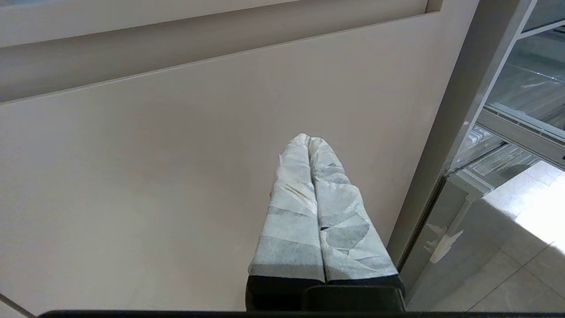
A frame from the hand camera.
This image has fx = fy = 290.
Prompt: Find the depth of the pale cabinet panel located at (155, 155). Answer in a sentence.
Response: Along the camera's viewing axis, the pale cabinet panel located at (155, 155) is 25.9 centimeters out.

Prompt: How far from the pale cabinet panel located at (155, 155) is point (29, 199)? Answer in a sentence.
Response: Measured in 3D, the distance from point (29, 199) to the pale cabinet panel located at (155, 155) is 9.6 centimeters.

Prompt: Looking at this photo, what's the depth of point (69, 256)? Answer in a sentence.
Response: Point (69, 256) sits 26.8 centimeters from the camera.

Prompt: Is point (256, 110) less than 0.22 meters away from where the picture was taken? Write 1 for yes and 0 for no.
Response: 0

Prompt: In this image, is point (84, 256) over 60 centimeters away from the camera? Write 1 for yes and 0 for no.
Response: 0

